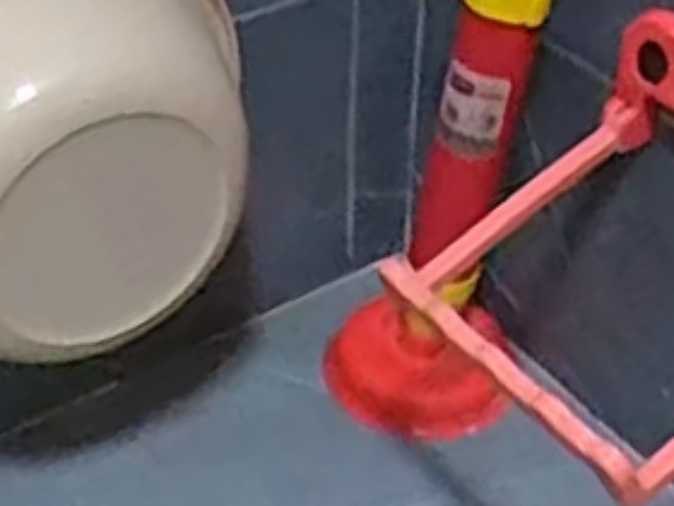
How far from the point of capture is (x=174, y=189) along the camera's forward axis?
85.6 cm

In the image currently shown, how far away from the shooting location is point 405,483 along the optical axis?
39.02 inches

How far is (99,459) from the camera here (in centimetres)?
103.2

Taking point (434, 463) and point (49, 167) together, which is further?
point (434, 463)

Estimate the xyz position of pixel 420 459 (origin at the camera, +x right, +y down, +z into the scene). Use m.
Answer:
(0.060, 0.148, 1.008)

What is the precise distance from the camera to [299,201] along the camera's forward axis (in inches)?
43.43

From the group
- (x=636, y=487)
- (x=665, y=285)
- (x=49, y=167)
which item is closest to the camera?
(x=636, y=487)

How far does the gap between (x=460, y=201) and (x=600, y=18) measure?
0.519 ft

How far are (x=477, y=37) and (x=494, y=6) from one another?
0.089 feet

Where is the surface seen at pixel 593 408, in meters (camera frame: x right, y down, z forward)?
(0.198, 0.120, 1.075)

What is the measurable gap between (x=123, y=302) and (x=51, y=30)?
16.4 cm

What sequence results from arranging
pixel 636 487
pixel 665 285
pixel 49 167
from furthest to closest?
pixel 665 285 → pixel 49 167 → pixel 636 487

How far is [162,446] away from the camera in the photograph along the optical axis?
1039 millimetres

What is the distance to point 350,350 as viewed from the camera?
3.578ft

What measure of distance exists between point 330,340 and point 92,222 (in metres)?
0.30

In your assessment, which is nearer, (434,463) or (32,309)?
(32,309)

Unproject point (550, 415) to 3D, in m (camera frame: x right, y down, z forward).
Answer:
(0.113, 0.086, 0.743)

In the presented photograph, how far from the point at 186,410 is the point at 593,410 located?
31.1cm

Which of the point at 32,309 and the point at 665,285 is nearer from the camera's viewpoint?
the point at 32,309

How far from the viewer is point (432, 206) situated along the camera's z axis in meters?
1.02

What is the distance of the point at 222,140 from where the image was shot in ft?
2.82

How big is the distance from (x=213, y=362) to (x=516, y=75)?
34.3cm

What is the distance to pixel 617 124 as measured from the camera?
2.989ft
